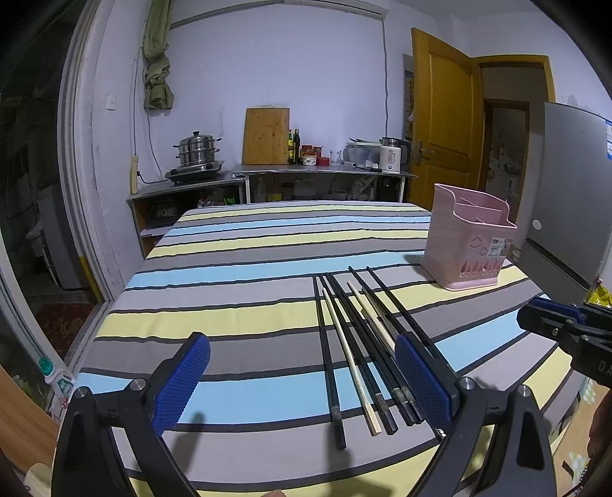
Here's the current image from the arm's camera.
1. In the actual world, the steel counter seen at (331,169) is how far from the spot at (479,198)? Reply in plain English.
Straight line: 1141 mm.
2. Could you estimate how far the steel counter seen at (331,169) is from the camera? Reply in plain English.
Roughly 1355 mm from the viewpoint.
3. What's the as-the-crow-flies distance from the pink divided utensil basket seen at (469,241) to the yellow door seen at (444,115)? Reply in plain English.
Somewhere around 1726 mm.
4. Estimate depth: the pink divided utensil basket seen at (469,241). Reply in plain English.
About 268 mm.
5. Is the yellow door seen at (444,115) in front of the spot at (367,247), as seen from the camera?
nope
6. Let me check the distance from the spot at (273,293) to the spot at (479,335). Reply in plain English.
Estimated: 273 mm.
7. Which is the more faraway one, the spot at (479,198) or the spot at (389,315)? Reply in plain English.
My answer is the spot at (479,198).
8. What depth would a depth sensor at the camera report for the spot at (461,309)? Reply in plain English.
Looks like 266 mm.
